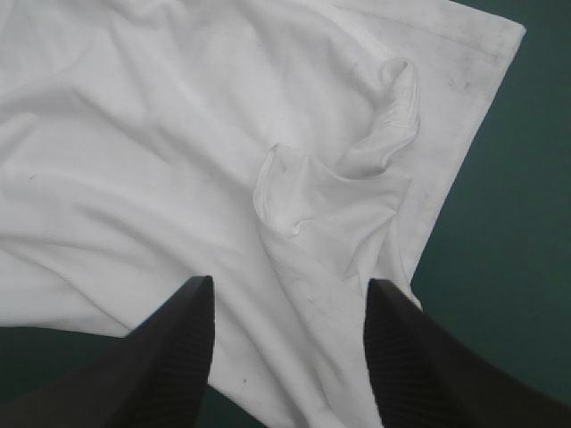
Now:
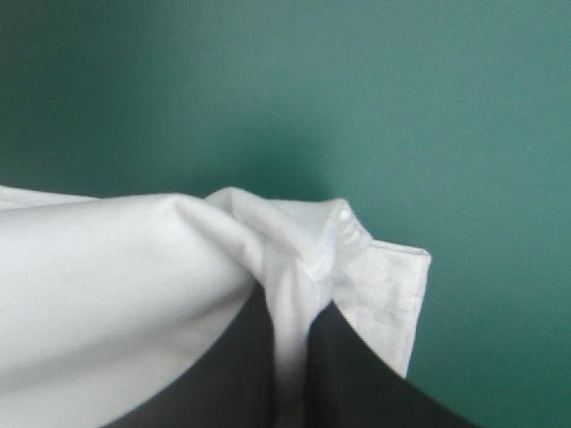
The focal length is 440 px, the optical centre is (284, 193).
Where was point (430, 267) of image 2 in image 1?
[524, 42]
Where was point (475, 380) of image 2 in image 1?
[540, 114]
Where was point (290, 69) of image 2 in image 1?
out of view
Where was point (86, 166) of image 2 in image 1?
out of view
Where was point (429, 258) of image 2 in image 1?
[525, 33]
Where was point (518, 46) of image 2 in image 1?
out of view
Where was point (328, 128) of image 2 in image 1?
out of view
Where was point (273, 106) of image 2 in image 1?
out of view
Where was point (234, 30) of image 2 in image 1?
out of view
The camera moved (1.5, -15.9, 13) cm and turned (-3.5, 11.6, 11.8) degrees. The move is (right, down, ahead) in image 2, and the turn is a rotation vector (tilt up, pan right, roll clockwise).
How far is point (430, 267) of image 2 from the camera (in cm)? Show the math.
Same point in image 1: (524, 42)
Lens distortion: small
Corrected for the turn = (524, 42) rotated by (3.5, -11.6, -11.8) degrees = (388, -11)
Parallax in y = -11 − 267 = -278 px
Pixels from centre = -11 − 193 = -204 px
Depth = (focal length × move down − pixels from centre × move ahead) ÷ parallax = (440 × (-15.9) − (-204) × 13) ÷ (-278) = (-6996 − (-2652)) ÷ (-278) = -4344 ÷ (-278) = 15.6 cm
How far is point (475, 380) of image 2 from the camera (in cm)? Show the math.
Same point in image 1: (540, 114)
Lens distortion: small
Corrected for the turn = (540, 114) rotated by (3.5, -11.6, -11.8) degrees = (414, 55)
Parallax in y = 55 − 380 = -325 px
Pixels from centre = 55 − 193 = -138 px
Depth = (focal length × move down − pixels from centre × move ahead) ÷ parallax = (440 × (-15.9) − (-138) × 13) ÷ (-325) = (-6996 − (-1794)) ÷ (-325) = -5202 ÷ (-325) = 16.0 cm
